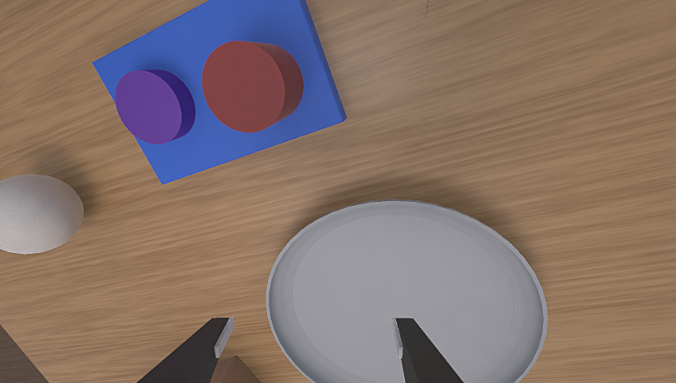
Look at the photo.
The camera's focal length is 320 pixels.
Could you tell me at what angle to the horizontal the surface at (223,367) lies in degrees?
90 deg.
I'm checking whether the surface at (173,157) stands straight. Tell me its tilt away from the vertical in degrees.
90 deg.
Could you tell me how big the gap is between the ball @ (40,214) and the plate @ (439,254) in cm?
11 centimeters.
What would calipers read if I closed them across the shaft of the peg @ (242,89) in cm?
3 centimeters.
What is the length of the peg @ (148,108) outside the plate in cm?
1 centimeter.
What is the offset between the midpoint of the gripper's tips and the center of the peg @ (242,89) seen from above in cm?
8 centimeters.
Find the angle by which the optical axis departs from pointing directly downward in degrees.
25 deg.
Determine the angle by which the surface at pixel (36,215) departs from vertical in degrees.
28 deg.
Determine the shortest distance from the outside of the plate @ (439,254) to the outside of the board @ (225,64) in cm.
4 centimeters.
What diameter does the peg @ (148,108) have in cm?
3 centimeters.
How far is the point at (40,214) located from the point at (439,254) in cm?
20 centimeters.
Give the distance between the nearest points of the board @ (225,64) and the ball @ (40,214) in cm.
5 centimeters.
